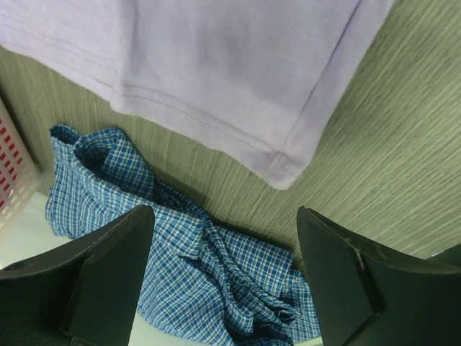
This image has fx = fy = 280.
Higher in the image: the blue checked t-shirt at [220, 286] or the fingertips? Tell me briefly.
In the image, the fingertips appear higher than the blue checked t-shirt at [220, 286].
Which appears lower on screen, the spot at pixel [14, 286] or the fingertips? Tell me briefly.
The spot at pixel [14, 286] is lower in the 2D image.
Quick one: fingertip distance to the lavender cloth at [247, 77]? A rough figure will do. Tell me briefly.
Looks like 7cm.
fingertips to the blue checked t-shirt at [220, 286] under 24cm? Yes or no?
yes
